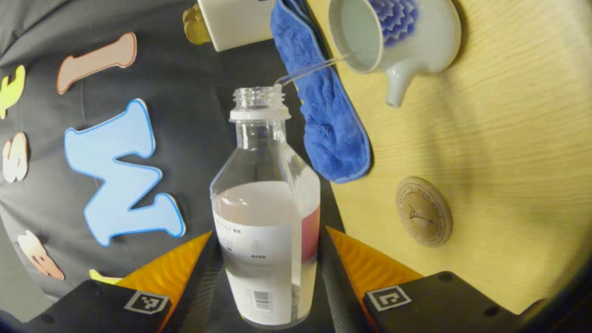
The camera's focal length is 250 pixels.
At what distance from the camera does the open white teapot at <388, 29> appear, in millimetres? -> 100 mm
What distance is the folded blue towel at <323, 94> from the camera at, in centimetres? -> 37.7 cm
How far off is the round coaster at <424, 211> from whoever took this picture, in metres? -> 0.255 m
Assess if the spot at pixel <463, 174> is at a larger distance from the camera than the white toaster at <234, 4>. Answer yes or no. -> No
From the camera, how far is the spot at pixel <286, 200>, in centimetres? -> 10.9 cm
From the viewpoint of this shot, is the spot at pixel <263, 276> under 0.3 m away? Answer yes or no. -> Yes
